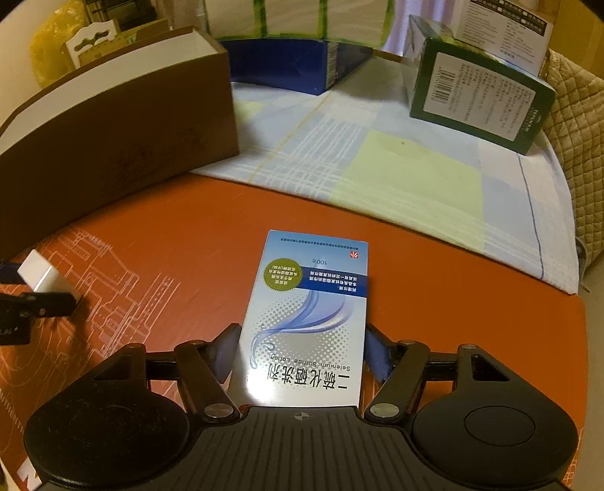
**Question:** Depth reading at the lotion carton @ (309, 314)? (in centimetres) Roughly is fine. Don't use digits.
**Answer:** thirteen centimetres

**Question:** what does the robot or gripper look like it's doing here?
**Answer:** It looks like the gripper is picking up or placing a small medicine-style box, which sits between its fingers.

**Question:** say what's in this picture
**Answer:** A black gripper has its fingers on either side of a white and blue box with Chinese text on an orange tabletop, with a checked cloth and more boxes behind it.

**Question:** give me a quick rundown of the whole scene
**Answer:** A two-finger black gripper reaches in from the bottom edge, with a white and blue carton printed in Chinese between its fingers on an orange surface with pale line drawings. A brown open-topped box is at the left, and a blue and green checked cloth lies across the back. Behind that are a dark blue box and a green carton with a white label, plus a quilted tan cover at the right.

